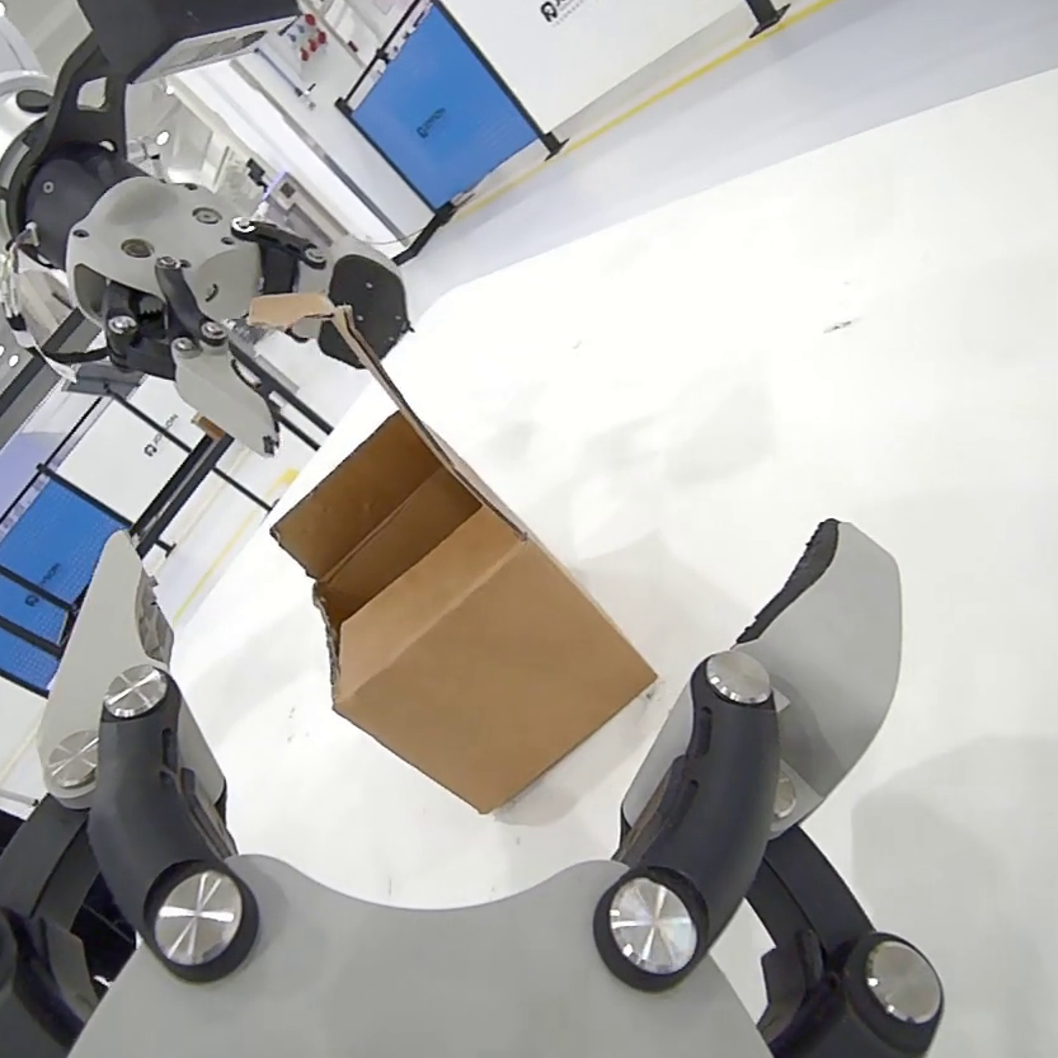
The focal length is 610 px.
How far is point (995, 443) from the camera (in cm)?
16.7
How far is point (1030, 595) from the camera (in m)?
0.14
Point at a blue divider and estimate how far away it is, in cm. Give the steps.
Pixel: (440, 114)
Opposite edges: (393, 58), (484, 175)
Span in pixels = √((484 - 393)² + (175 - 58)²) = 148 px
Physical span ≈ 81.8 cm
Depth = focal length · physical span / span in pixels = 610 · 81.8 / 148 = 337.1 cm
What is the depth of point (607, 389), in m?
0.35
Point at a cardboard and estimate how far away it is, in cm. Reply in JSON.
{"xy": [473, 659], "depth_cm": 18.7}
